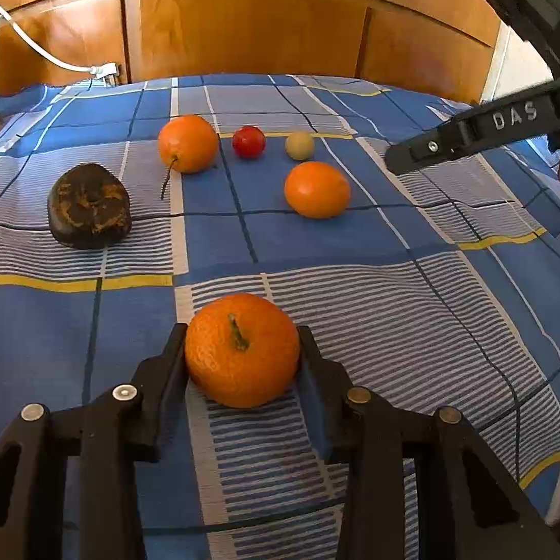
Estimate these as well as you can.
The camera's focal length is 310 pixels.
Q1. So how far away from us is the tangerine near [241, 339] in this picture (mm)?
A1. It's about 93 mm away.

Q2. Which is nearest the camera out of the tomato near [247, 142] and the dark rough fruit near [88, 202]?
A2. The dark rough fruit, by the look of it.

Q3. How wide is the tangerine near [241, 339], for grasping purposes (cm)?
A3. Just about 3.7 cm.

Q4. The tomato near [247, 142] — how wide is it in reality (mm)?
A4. Around 25 mm across.

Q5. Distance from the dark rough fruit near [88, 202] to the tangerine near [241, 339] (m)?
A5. 0.108 m

